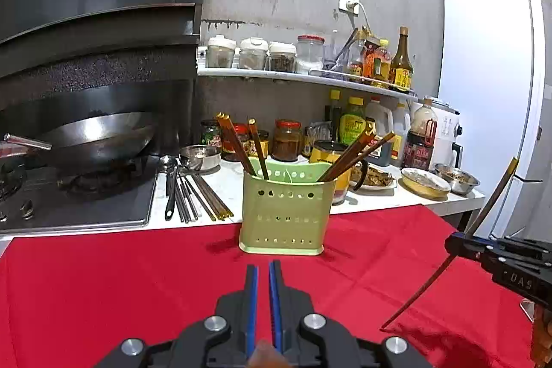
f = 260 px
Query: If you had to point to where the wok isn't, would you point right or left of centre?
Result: Right.
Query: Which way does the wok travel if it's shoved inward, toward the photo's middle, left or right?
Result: Right.
